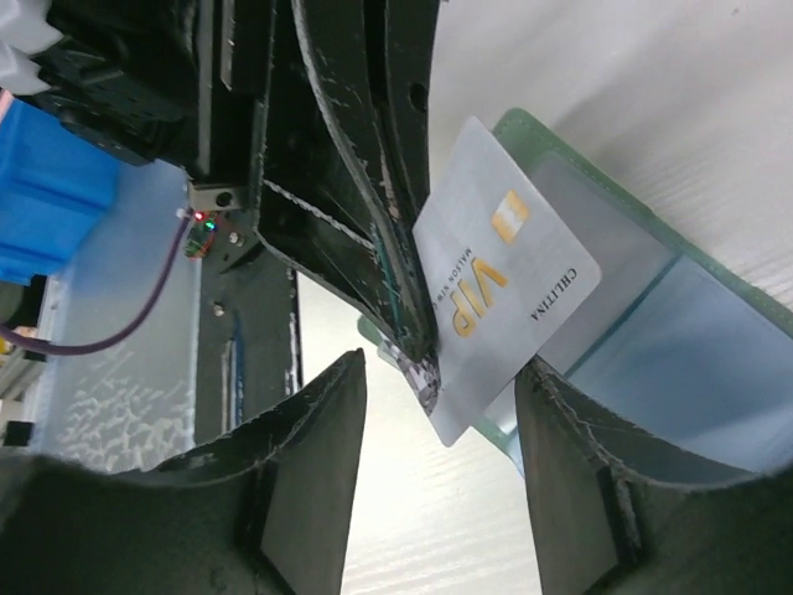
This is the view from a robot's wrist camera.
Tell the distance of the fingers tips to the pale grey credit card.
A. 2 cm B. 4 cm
B.
